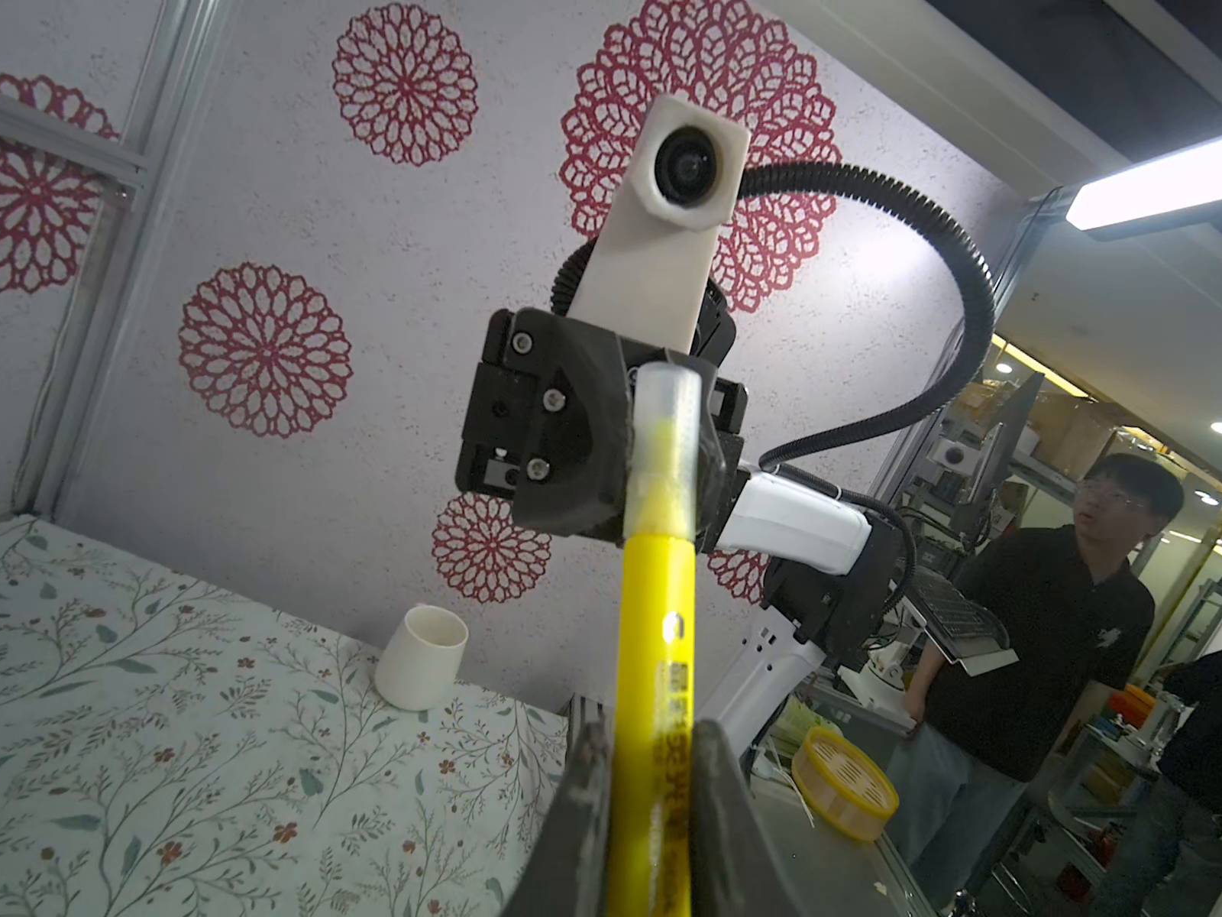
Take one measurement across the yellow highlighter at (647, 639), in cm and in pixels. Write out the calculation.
Physical span ≈ 1.3 cm
Endpoints: (619, 639), (692, 640)
Apparent span = √((692 - 619)² + (640 - 639)²) = 73 px
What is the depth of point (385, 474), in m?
0.717
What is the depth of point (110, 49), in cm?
53.0
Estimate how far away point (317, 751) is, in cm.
52.7
